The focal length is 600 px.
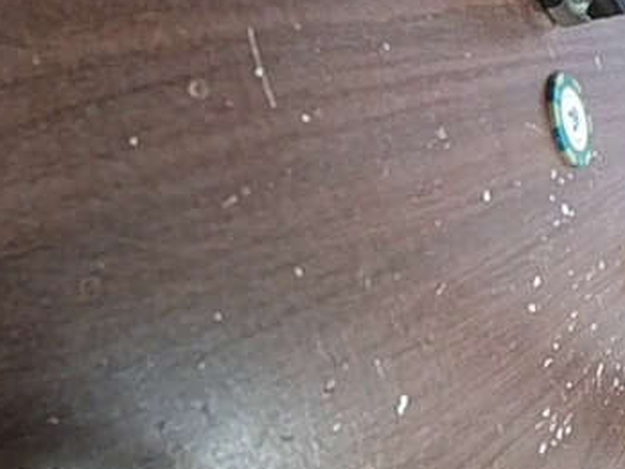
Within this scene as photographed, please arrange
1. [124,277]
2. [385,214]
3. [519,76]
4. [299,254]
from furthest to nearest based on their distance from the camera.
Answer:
[519,76] > [385,214] > [299,254] > [124,277]

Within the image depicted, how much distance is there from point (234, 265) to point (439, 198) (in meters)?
0.072

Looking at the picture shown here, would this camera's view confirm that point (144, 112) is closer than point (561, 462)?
Yes

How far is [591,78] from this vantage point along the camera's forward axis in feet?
0.874

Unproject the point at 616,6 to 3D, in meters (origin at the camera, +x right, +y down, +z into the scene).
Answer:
(0.124, -0.094, 0.215)

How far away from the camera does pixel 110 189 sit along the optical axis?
0.101m

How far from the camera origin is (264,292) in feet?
0.399

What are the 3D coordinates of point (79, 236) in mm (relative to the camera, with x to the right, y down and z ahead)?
(-39, 0, 96)

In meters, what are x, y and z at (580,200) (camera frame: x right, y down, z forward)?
(0.113, -0.016, 0.238)

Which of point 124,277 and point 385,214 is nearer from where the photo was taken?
point 124,277

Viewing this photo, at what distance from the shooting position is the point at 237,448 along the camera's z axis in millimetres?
113

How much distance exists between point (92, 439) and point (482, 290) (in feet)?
0.404

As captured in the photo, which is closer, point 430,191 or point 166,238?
point 166,238

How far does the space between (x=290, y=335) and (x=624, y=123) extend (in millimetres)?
255

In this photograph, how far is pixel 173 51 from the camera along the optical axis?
0.368 ft

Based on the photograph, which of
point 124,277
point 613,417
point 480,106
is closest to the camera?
point 124,277

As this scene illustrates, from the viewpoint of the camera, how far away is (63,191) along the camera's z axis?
9.5 centimetres

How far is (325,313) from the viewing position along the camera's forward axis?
0.133 meters

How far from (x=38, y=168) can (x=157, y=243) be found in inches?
1.01

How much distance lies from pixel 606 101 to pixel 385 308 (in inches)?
8.00

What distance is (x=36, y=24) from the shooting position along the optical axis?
0.094m

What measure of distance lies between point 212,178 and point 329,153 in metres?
0.033

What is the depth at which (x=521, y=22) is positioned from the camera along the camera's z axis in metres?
0.218
